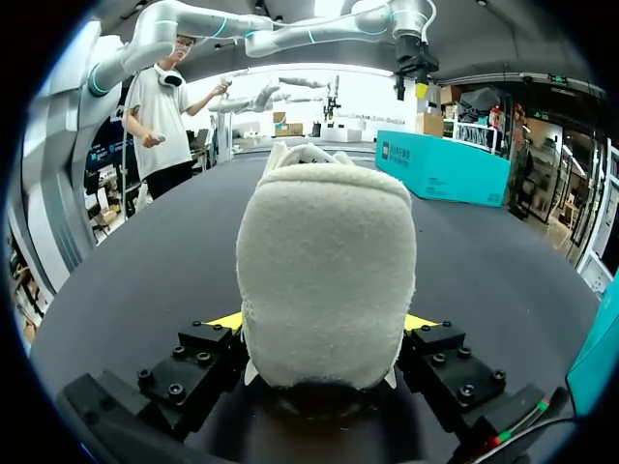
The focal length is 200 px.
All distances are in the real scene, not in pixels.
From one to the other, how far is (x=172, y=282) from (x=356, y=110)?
186.08 inches

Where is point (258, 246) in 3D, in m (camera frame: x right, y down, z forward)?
(-0.020, 0.002, 0.060)

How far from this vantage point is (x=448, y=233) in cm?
27.0

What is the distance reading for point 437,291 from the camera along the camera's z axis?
16.8 cm

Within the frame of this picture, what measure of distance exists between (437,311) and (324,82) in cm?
174.1

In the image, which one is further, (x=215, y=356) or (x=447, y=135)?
(x=447, y=135)

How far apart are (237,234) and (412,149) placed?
416 mm

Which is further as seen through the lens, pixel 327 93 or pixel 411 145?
pixel 327 93

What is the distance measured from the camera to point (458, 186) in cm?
38.3

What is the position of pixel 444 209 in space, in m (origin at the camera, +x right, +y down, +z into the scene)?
(0.246, -0.059, 0.357)

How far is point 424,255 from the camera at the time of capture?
0.219m

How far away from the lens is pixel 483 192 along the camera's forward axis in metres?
0.391

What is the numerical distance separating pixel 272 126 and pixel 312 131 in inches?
35.87

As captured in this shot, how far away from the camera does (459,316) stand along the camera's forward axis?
139 mm

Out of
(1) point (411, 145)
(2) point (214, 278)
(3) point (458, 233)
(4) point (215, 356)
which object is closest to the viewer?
(4) point (215, 356)

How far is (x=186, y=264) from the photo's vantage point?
191 mm

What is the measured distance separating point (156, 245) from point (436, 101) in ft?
18.610

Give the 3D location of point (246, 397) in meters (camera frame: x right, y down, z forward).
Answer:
(-0.042, 0.087, 0.079)

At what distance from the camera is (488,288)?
6.46 inches

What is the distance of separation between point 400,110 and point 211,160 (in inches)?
164.42

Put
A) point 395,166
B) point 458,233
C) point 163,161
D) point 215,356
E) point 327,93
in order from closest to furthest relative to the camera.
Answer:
point 215,356
point 458,233
point 395,166
point 163,161
point 327,93

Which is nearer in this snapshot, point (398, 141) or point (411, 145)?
point (411, 145)

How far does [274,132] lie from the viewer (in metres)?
3.797
